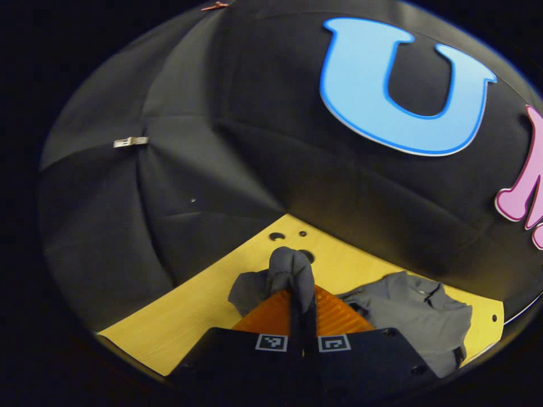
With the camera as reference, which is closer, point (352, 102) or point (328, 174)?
point (352, 102)

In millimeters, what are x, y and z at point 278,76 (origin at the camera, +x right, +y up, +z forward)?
(-3, 300, 291)

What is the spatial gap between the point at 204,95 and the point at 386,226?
62.7 cm

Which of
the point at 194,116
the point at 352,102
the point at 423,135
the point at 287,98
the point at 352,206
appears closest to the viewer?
the point at 423,135

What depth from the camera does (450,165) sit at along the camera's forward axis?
0.590 ft

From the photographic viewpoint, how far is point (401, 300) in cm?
28.4

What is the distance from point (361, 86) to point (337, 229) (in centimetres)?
41.2

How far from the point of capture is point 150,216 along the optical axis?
51.4 cm

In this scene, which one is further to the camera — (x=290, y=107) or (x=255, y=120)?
(x=255, y=120)

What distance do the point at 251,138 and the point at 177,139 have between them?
23.0cm

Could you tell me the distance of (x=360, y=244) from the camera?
45.5 cm

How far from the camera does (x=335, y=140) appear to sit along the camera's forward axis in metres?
0.30

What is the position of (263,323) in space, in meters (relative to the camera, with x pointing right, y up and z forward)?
(-0.008, -0.079, 0.084)

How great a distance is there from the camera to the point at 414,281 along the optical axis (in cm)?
32.7

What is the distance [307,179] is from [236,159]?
0.747 ft

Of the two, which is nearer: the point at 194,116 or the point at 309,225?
the point at 194,116

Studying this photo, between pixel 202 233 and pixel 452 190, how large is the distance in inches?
28.57

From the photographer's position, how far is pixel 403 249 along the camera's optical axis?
0.35 m

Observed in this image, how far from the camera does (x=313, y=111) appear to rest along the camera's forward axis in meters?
0.30

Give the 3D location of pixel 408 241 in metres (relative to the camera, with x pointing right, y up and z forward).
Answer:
(0.315, -0.101, 0.327)

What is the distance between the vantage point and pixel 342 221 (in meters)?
0.44

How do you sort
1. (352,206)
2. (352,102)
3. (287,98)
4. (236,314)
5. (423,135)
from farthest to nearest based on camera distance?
(352,206) > (287,98) > (236,314) > (352,102) > (423,135)

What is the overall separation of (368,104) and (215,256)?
0.73 m
